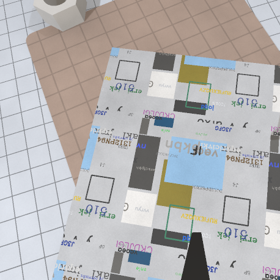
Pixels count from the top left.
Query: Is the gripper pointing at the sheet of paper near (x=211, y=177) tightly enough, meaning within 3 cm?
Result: Yes.
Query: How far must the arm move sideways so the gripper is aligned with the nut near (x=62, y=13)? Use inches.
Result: 5.2 in to the left.
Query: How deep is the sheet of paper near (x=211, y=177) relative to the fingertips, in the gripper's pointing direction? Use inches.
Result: About 3.7 in.
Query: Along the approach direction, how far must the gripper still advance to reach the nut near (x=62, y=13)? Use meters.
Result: About 0.154 m.
